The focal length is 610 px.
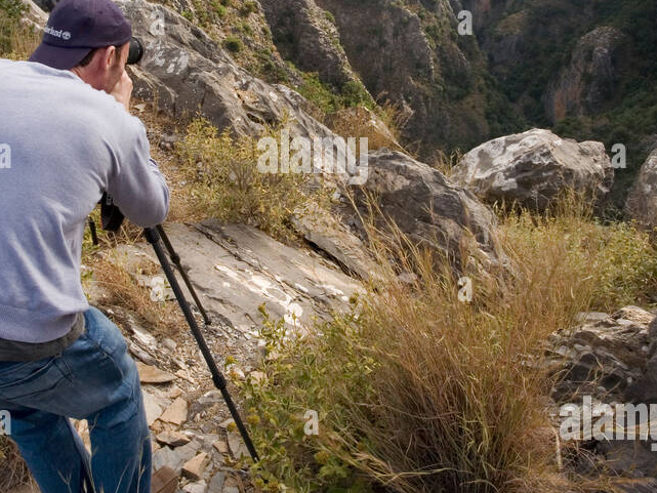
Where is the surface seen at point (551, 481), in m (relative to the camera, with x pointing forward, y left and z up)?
(2.48, -0.87, -0.91)

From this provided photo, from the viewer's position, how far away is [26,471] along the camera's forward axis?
2817 millimetres

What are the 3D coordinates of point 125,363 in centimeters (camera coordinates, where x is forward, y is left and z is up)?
(218, 72, -41)

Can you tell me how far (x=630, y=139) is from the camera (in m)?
47.5

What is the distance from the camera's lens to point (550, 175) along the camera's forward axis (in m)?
10.1

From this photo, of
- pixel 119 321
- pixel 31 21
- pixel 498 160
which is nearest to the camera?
pixel 119 321

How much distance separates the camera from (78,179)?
1834mm

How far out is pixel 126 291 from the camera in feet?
13.1

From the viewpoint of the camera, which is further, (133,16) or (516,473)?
(133,16)

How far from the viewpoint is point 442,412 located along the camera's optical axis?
2372 mm

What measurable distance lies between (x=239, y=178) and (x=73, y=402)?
3903 mm

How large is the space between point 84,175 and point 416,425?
1.55 m

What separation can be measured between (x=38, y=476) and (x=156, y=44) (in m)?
7.76

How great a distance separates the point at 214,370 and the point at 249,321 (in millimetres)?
1811

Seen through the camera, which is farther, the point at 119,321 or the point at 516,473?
the point at 119,321

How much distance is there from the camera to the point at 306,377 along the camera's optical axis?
2.66m

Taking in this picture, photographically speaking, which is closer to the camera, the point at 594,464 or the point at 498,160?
the point at 594,464

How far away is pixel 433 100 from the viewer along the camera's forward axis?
52658 millimetres

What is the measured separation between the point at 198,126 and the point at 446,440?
4587 mm

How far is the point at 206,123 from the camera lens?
6.63 metres

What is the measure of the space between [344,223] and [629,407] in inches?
165

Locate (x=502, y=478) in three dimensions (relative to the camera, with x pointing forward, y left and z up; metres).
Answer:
(2.43, -0.67, -0.88)

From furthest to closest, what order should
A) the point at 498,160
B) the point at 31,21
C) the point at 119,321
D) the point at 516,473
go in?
the point at 498,160 → the point at 31,21 → the point at 119,321 → the point at 516,473
